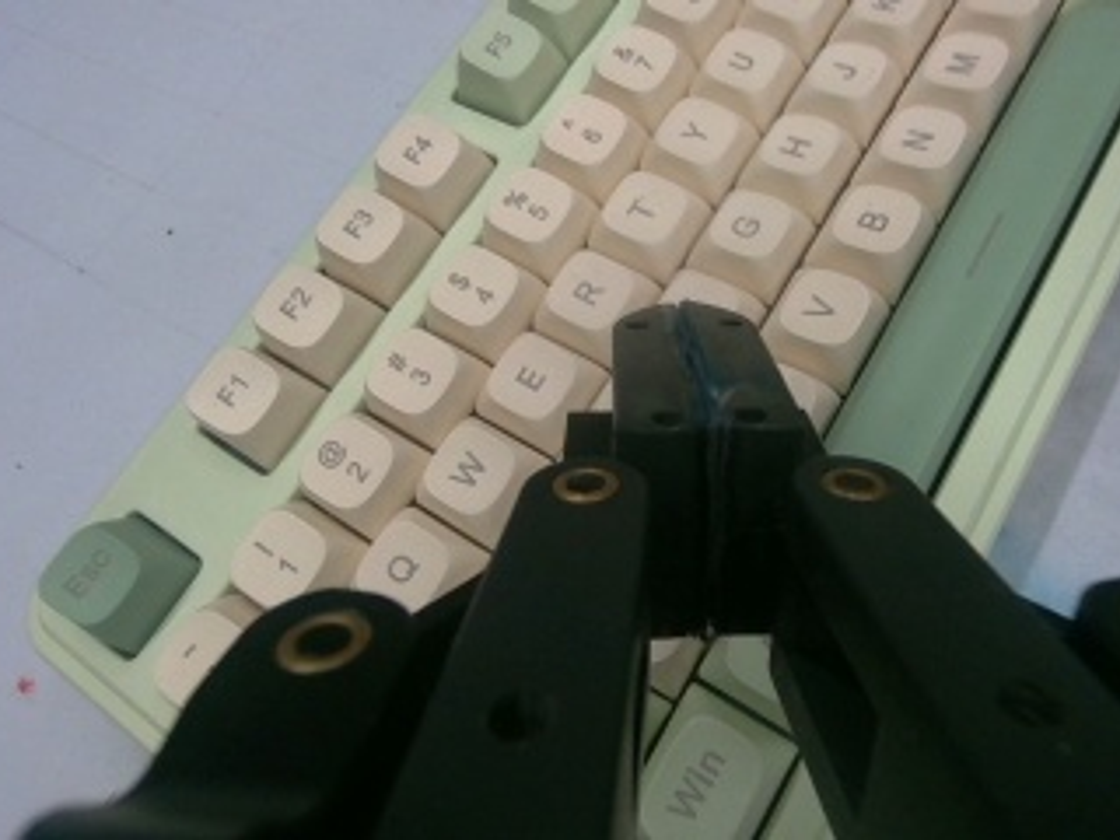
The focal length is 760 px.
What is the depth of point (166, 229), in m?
0.21
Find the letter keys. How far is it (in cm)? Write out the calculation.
Location: (596, 299)
Opposite edges: (572, 349), (619, 263)
Apparent size = √((619 − 572)² + (349 − 263)²) = 98 px
Real size ≈ 1.8 cm
Distance = focal length × real size / apparent size = 760 × 1.8 / 98 = 14.0 cm
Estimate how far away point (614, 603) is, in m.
0.06
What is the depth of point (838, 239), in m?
0.13
